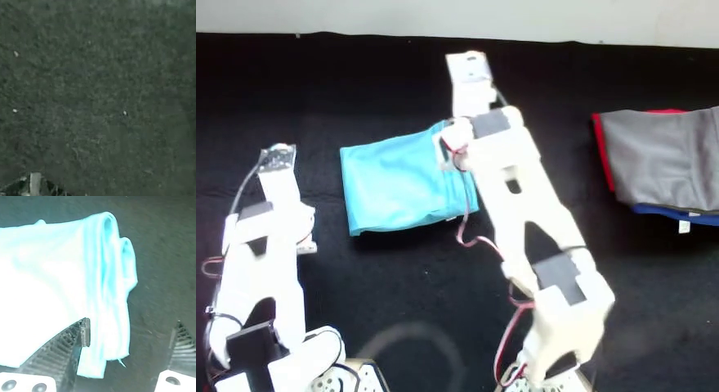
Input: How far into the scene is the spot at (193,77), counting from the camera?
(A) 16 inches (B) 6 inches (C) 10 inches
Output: B
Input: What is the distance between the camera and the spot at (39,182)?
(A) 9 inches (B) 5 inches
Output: B
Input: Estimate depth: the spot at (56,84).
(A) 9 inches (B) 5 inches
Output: B
